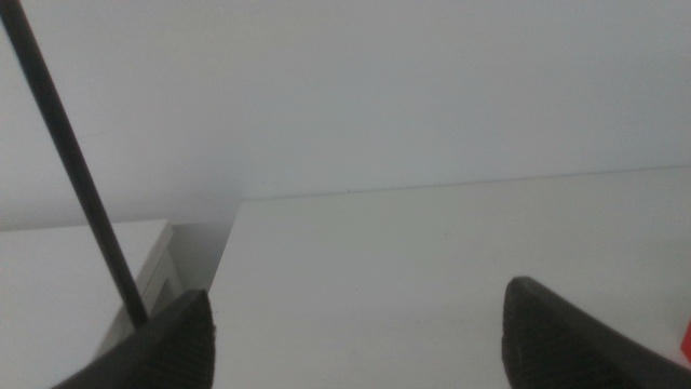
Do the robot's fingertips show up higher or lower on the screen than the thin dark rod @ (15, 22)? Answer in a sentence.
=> In the picture, the robot's fingertips appear lower than the thin dark rod @ (15, 22).
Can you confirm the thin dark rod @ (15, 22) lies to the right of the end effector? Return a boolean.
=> false
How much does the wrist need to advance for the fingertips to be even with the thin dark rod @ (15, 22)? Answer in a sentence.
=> The gripper's remaining advance to be level with the thin dark rod @ (15, 22) is 266 millimetres.
